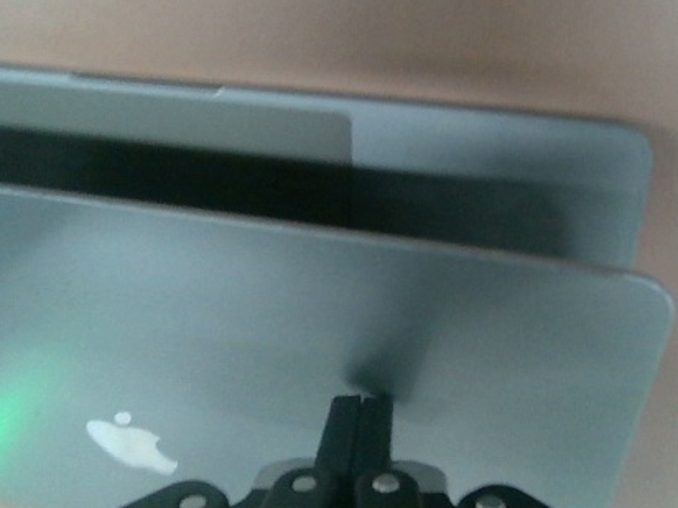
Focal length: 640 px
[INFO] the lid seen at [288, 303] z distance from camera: 156 mm
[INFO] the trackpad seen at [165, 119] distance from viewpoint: 202 mm
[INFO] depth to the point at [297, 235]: 144 mm
